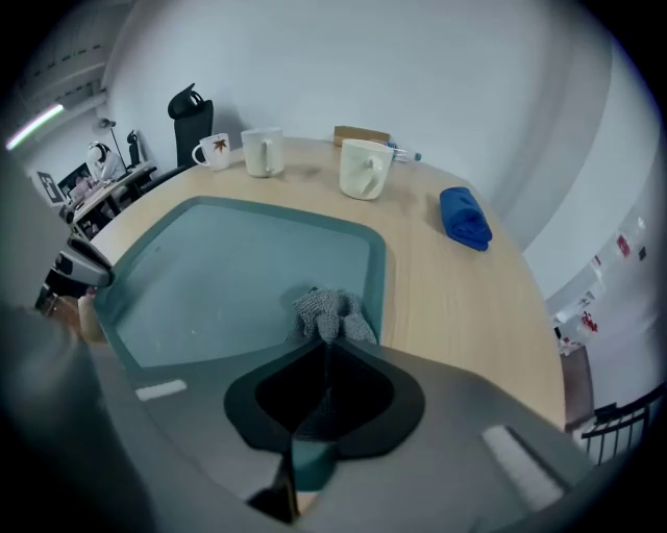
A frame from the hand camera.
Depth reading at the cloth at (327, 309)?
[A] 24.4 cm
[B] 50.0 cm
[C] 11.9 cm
C
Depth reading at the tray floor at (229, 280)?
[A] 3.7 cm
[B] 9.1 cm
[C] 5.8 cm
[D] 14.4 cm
D
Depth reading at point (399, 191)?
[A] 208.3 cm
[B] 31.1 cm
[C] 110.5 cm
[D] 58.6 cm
B
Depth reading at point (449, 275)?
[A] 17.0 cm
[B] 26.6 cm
A
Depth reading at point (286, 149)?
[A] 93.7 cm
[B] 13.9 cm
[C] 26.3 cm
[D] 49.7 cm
D
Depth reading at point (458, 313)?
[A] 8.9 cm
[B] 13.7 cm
B
